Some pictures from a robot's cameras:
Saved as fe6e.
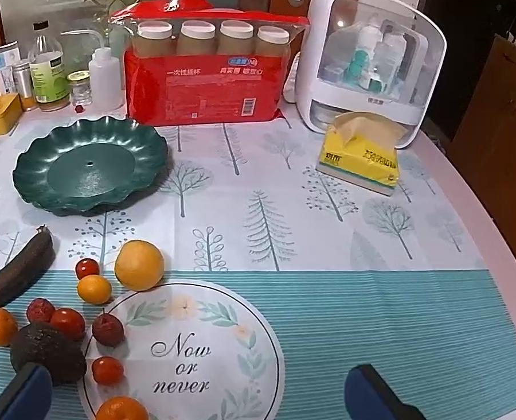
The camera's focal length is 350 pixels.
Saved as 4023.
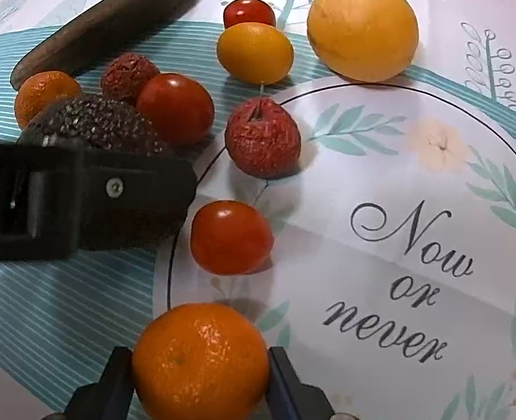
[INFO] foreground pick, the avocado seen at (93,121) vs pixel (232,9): The avocado seen at (93,121)
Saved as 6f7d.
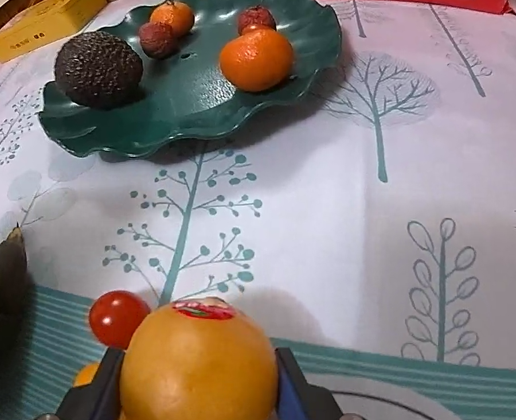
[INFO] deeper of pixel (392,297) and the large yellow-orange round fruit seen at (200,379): Pixel (392,297)
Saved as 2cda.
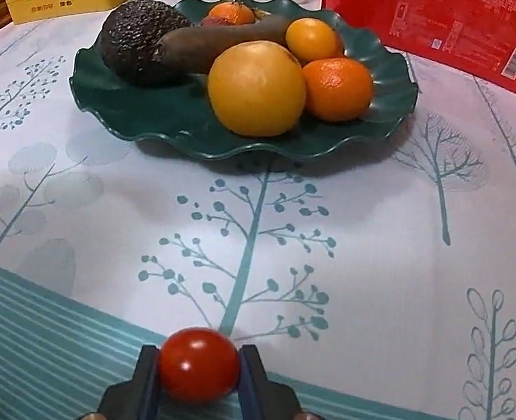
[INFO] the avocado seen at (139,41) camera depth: 184 mm
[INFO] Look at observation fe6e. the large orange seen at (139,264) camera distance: 327 mm
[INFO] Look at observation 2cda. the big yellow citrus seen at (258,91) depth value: 159 mm
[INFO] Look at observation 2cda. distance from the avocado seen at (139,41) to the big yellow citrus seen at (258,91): 85 mm
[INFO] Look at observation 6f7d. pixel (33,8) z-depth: 403 mm
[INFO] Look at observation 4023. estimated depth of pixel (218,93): 168 mm
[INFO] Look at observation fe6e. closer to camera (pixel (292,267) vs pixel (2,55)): Pixel (292,267)
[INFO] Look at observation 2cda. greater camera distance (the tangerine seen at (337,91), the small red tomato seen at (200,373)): The tangerine
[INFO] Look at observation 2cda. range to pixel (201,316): 130 mm
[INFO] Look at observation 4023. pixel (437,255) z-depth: 129 mm
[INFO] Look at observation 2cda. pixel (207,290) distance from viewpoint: 138 mm
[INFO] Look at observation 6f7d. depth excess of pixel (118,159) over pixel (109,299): 80 mm
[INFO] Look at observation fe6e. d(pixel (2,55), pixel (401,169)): 853 mm
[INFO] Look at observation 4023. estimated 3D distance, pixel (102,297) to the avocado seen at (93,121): 75 mm
